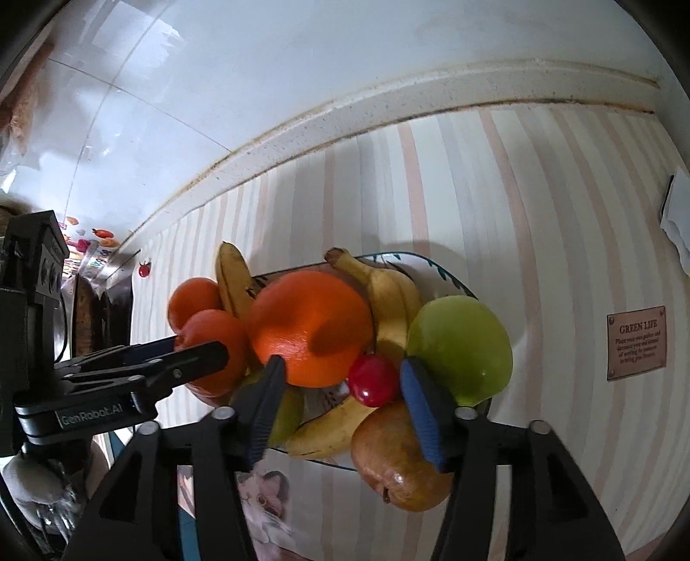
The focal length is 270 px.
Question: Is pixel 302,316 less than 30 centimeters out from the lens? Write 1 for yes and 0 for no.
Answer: 1

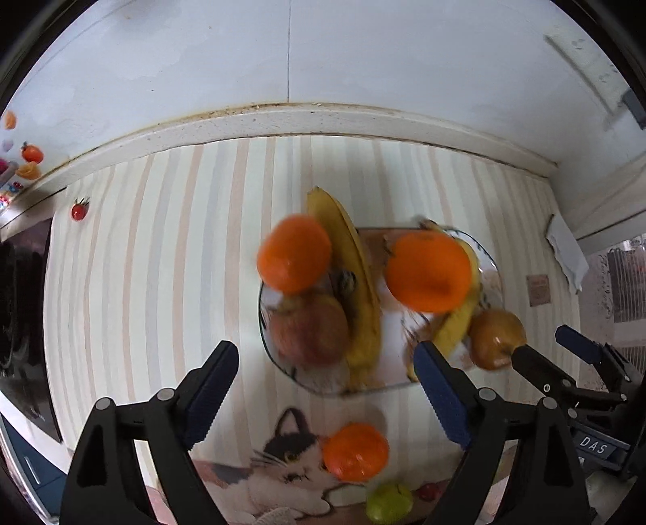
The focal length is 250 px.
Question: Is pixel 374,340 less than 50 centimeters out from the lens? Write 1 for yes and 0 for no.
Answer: 1

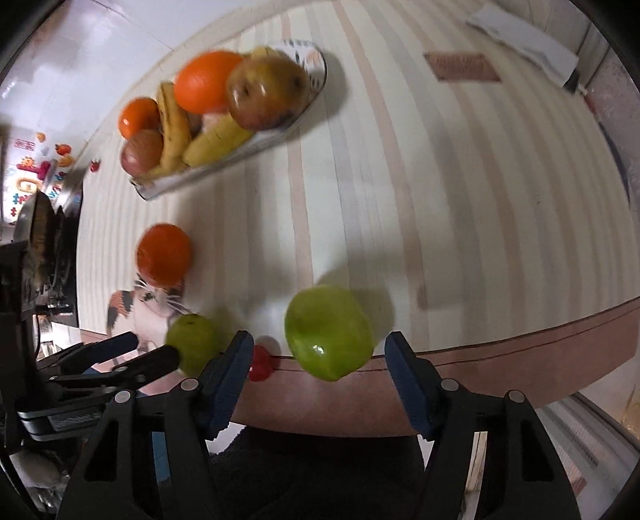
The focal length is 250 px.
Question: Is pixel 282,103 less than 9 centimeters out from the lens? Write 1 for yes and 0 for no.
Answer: 0

